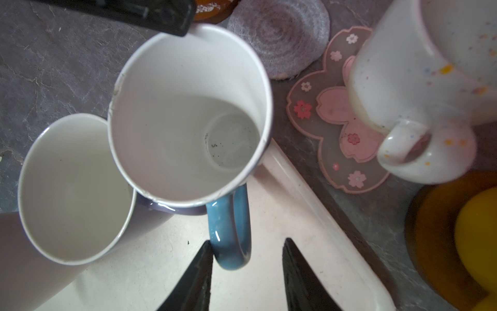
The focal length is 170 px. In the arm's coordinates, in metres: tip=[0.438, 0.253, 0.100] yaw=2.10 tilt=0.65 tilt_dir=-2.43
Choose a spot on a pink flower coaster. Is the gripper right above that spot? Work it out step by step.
Pink flower coaster: at (333, 112)
Where the gripper would land: (246, 251)
Error right in the picture ≈ 0.076 m
Error up in the picture ≈ 0.099 m
Picture right, in the arm's axes = (cos(yaw), sin(yaw)) = (cos(2.10), sin(2.10)) = (-0.505, 0.863)
Picture up, in the arm's axes = (-sin(yaw), cos(yaw)) = (-0.863, -0.505)
Move = error right × picture right + error up × picture up = 0.076 × (-0.505, 0.863) + 0.099 × (-0.863, -0.505) = (-0.124, 0.016) m
New position = tip + move = (0.438, 0.253) + (-0.124, 0.016) = (0.314, 0.269) m
Length of the move = √((-0.124)² + 0.016²) = 0.125 m
Lined up (within 0.02 m)? 0.125 ≥ 0.02, so no
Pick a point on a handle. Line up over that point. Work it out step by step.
Handle: at (231, 234)
Where the gripper would land: (246, 251)
Error right in the picture ≈ -0.006 m
Error up in the picture ≈ 0.011 m
Picture right, in the arm's axes = (cos(yaw), sin(yaw)) = (cos(2.10), sin(2.10)) = (-0.505, 0.863)
Picture up, in the arm's axes = (-sin(yaw), cos(yaw)) = (-0.863, -0.505)
Move = error right × picture right + error up × picture up = -0.006 × (-0.505, 0.863) + 0.011 × (-0.863, -0.505) = (-0.006, -0.011) m
New position = tip + move = (0.438, 0.253) + (-0.006, -0.011) = (0.432, 0.242) m
Length of the move = √((-0.006)² + (-0.011)²) = 0.013 m
Lined up before moving (within 0.02 m)? 0.013 < 0.02, so yes
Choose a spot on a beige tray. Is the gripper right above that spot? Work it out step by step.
Beige tray: at (150, 269)
Where the gripper would land: (246, 251)
Error right in the picture ≈ -0.114 m
Error up in the picture ≈ -0.049 m
Picture right, in the arm's axes = (cos(yaw), sin(yaw)) = (cos(2.10), sin(2.10)) = (-0.505, 0.863)
Picture up, in the arm's axes = (-sin(yaw), cos(yaw)) = (-0.863, -0.505)
Move = error right × picture right + error up × picture up = -0.114 × (-0.505, 0.863) + (-0.049) × (-0.863, -0.505) = (0.100, -0.074) m
New position = tip + move = (0.438, 0.253) + (0.100, -0.074) = (0.538, 0.179) m
Length of the move = √(0.100² + (-0.074)²) = 0.124 m
Lined up (within 0.02 m)? 0.124 ≥ 0.02, so no
